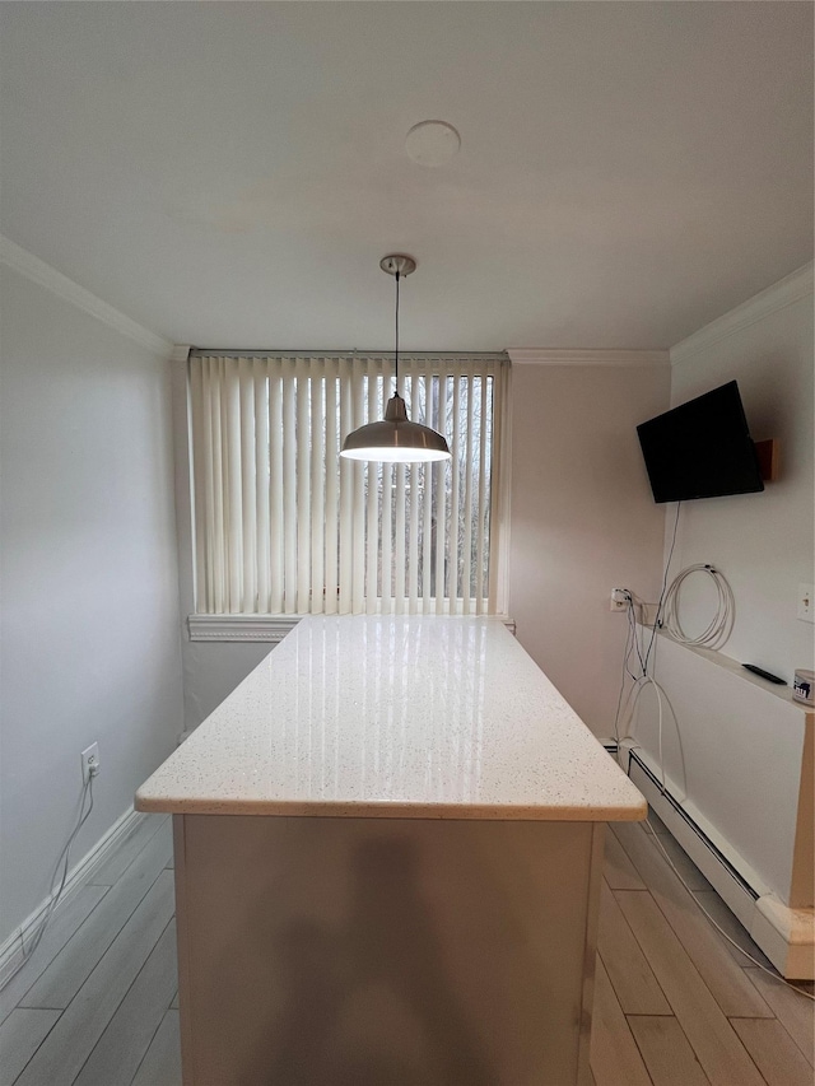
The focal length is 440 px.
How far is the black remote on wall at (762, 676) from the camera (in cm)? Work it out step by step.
Edge pixels: (741, 663), (786, 686)
Real size ≈ 19.8 cm
Size in the image = √((786 − 741)² + (686 − 663)²) = 51 px
Depth = focal length × real size ÷ size in the image = 440 × 19.8 ÷ 51 = 170.8 cm
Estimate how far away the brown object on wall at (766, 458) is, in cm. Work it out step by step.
Edge pixels: (764, 439), (773, 482)
Real size ≈ 17.1 cm
Size in the image = √((773 − 764)² + (482 − 439)²) = 44 px
Depth = focal length × real size ÷ size in the image = 440 × 17.1 ÷ 44 = 171.0 cm
